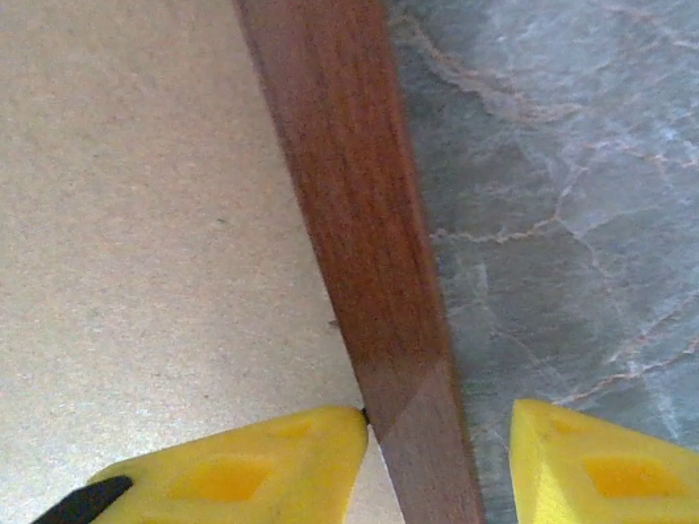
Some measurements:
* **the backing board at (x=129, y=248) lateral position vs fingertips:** Left: 4.9cm.
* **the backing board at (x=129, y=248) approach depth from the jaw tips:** 0.6cm.
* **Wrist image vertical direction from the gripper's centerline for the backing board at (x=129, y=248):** Up.
